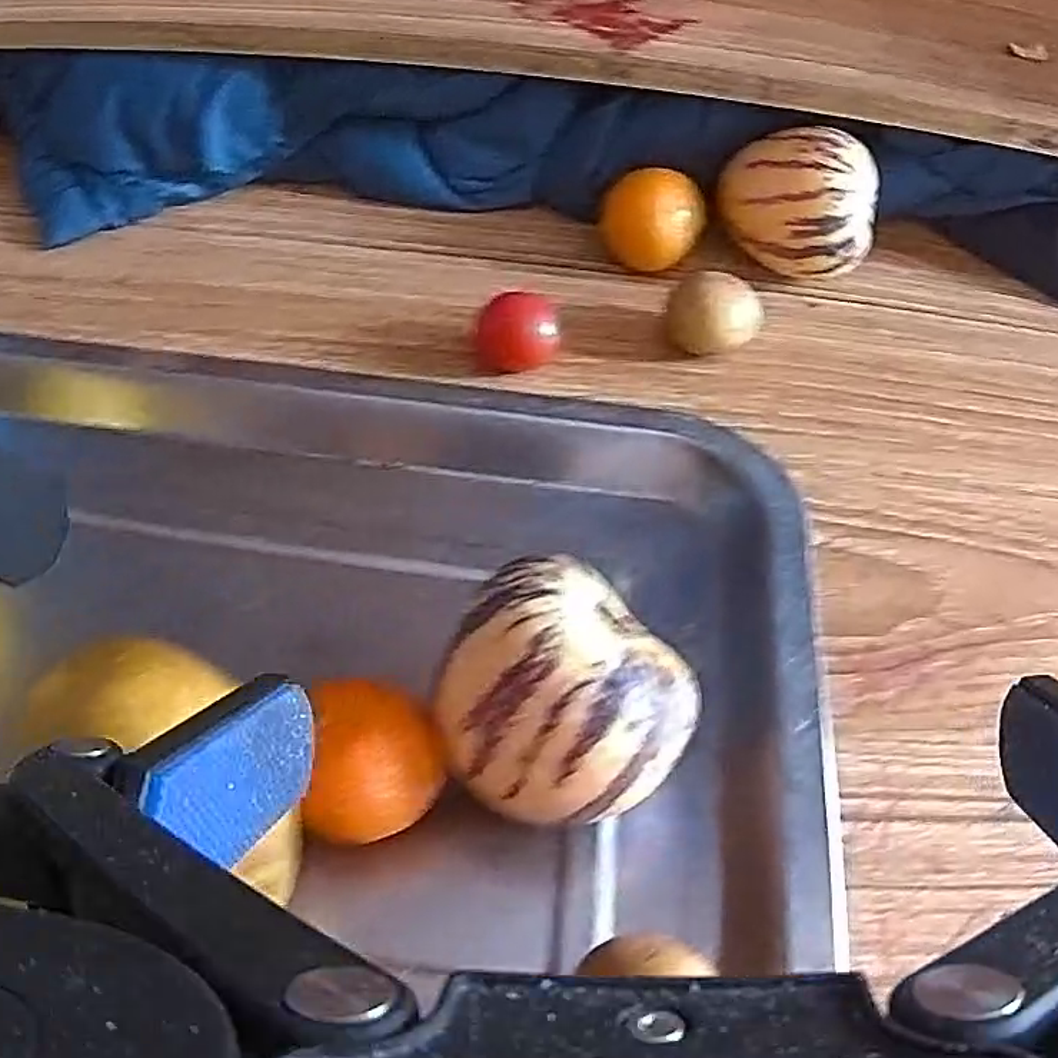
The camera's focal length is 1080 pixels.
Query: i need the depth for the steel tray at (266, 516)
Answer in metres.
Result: 0.260 m from the camera.
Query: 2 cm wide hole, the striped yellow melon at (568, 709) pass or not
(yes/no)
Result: No
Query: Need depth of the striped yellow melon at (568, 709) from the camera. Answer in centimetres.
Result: The camera is 18.7 cm from the striped yellow melon at (568, 709).
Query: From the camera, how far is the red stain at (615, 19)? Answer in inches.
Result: About 13.6 in.
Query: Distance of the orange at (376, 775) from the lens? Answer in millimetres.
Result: Roughly 189 mm from the viewpoint.
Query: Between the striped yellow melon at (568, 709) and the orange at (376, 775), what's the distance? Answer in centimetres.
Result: Just about 3.9 cm.
